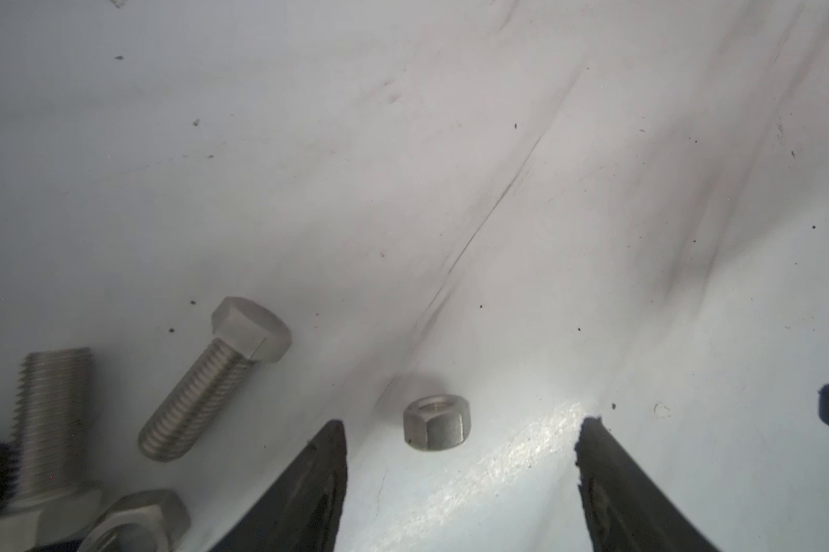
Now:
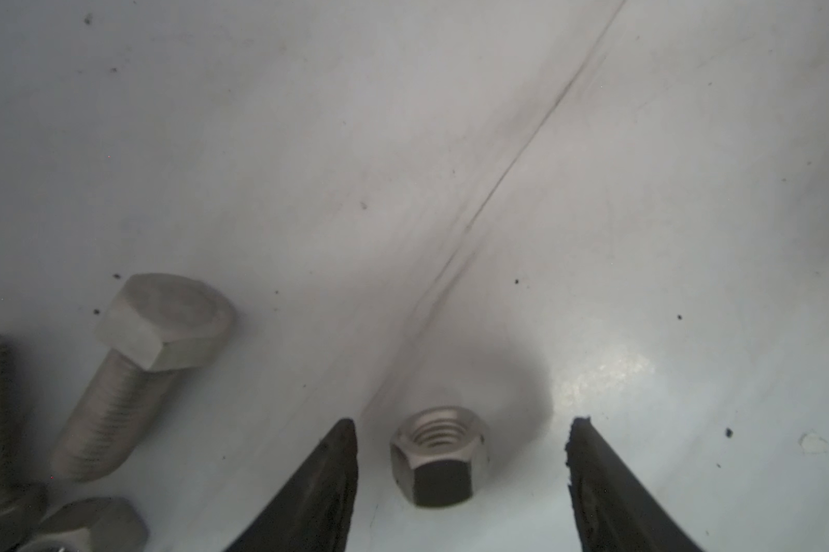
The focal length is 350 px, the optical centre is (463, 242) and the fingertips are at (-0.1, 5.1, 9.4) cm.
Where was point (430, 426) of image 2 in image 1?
[428, 404]
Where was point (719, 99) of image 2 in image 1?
[591, 199]
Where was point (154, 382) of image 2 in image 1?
[235, 374]
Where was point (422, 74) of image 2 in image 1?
[422, 174]
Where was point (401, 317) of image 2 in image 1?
[405, 331]
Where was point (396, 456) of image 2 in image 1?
[410, 421]
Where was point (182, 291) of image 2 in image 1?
[258, 309]
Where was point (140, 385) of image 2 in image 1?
[226, 375]
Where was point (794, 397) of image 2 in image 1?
[647, 380]
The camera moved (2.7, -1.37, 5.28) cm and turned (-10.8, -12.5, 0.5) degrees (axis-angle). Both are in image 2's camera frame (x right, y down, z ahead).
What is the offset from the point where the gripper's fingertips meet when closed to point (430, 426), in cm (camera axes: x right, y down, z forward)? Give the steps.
In image 1: (428, 404)
Lens distortion: small
Without the rotation = (428, 404) rotated by (10.8, 12.5, -0.5) degrees = (506, 330)
Parallax in y = 330 - 426 = -96 px
Pixels from centre = 330 - 242 = 88 px
Depth = (focal length × move down - pixels from centre × move ahead) / parallax = (350 × (-1.37) - 88 × 5.28) / (-96) = (-479.5 - 464.64) / (-96) = -944.14 / (-96) = 9.8 cm
Right of the camera ≈ -1.0 cm
Down from the camera ≈ 4.9 cm
Offset = (right, down, depth) - fingertips = (-1.0, 4.9, 9.8) - (-0.1, 5.1, 9.4) = (-0.9, -0.2, 0.4) cm
Between the fingers? maybe
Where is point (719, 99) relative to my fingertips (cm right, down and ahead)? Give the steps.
In image 1: (591, 199)
Lens distortion: small, but non-square pixels can throw off triangulation
Depth by eye ≈ 10.6 cm
Right of the camera ≈ 7.8 cm
Down from the camera ≈ -4.0 cm
Offset = (right, down, depth) - fingertips = (7.8, -4.0, 10.6) - (-0.1, 5.1, 9.4) = (7.9, -9.1, 1.2) cm
Between the fingers? no
